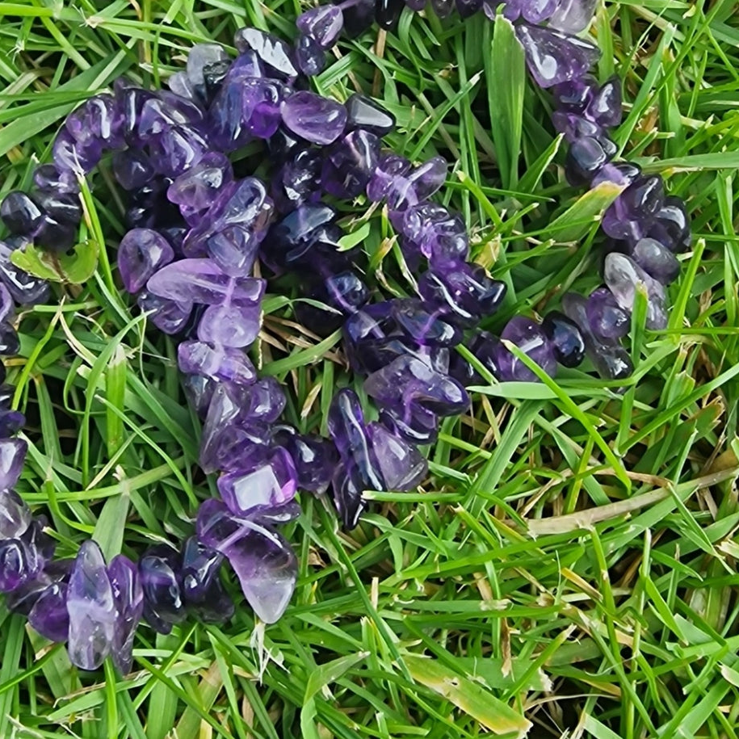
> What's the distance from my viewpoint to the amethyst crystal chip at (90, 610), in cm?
approx. 18.4 centimeters
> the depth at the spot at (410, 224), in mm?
approx. 196 millimeters
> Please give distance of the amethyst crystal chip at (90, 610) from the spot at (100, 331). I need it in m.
approx. 0.036 meters
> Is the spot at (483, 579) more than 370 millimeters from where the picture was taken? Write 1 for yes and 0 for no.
0
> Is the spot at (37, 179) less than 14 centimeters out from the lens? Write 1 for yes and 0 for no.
0
